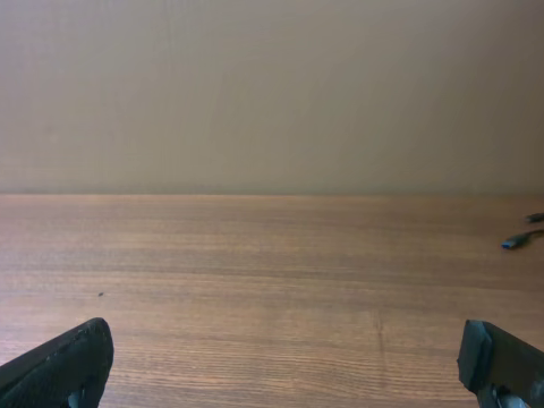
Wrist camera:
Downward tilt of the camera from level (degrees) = 25 deg
